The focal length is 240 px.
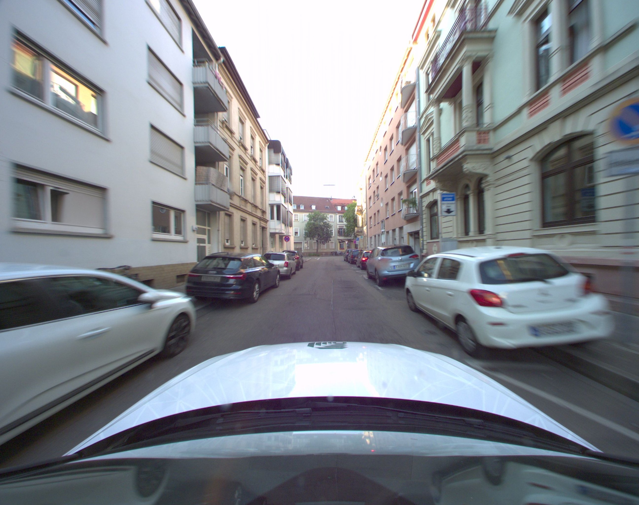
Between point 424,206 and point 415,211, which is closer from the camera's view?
point 424,206

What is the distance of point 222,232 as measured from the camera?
45.0ft

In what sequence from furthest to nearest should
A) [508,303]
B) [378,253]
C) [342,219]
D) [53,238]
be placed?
[342,219], [378,253], [53,238], [508,303]

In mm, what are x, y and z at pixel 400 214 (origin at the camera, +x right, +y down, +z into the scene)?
(6102, -2844, 19002)

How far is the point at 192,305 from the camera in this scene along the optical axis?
158 inches

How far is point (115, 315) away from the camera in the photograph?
2.59 meters

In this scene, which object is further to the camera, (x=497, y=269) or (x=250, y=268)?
(x=250, y=268)

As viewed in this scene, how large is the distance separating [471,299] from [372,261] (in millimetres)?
7606

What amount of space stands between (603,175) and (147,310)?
6.13 metres

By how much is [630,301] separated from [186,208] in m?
13.4

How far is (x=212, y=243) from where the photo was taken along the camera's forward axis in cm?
1313

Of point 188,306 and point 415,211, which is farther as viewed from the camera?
point 415,211

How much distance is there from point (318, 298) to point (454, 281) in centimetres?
433

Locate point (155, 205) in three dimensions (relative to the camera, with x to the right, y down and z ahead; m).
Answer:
(-6.11, -1.65, 8.67)

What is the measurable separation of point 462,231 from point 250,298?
9216mm

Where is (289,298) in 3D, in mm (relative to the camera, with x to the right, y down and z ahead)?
(-1107, 1484, 7620)

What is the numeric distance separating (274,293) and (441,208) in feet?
20.3

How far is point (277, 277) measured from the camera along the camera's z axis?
396 inches

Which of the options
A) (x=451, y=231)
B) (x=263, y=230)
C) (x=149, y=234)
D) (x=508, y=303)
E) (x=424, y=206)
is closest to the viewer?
(x=508, y=303)

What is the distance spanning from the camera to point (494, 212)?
27.1 feet

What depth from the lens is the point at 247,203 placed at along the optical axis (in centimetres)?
1769

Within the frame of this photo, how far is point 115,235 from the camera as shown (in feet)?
22.5

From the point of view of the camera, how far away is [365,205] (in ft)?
125
